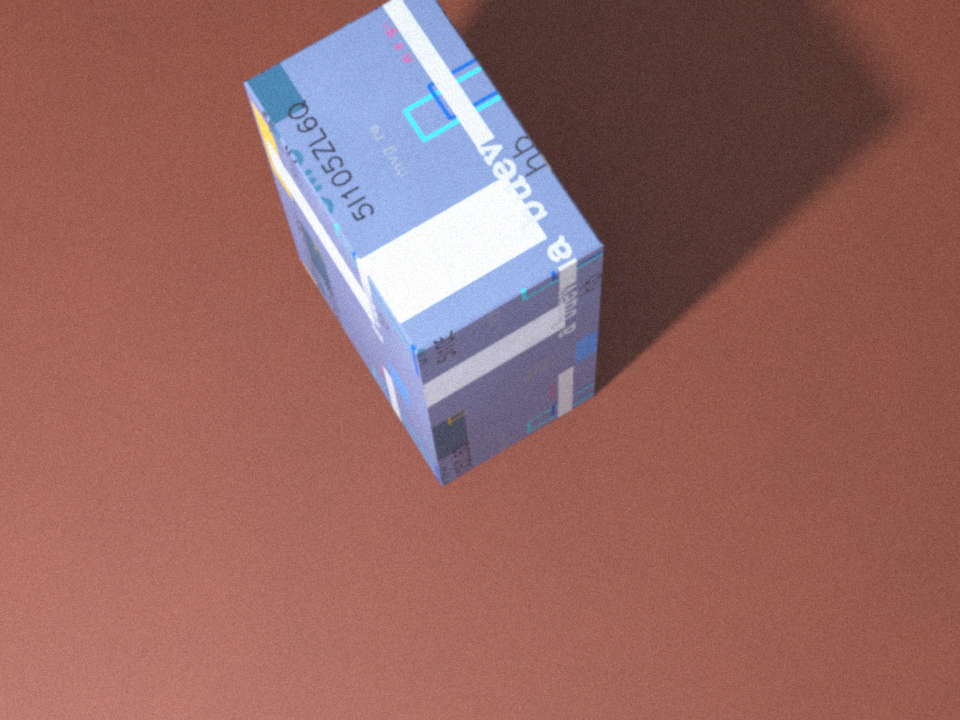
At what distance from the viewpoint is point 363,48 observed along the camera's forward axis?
640 mm

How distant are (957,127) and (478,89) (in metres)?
0.242

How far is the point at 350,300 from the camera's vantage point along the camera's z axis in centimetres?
69.7

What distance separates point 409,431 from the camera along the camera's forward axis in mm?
755

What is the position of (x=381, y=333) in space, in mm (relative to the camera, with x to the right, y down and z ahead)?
(-32, -9, 664)

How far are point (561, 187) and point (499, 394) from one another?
0.095 meters

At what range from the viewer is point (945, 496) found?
74.7 centimetres

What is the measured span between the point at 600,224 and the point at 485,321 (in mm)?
177

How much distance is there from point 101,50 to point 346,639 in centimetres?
25.7

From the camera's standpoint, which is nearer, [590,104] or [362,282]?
[362,282]

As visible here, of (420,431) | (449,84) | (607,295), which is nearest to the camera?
(449,84)

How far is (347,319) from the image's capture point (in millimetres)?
741

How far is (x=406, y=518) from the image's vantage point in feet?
2.463

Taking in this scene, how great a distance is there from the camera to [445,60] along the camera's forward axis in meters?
0.638

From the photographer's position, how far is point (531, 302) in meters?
0.627

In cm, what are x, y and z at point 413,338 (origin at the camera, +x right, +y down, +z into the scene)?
(-2.0, -0.6, 61.0)

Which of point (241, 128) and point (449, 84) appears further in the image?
point (241, 128)
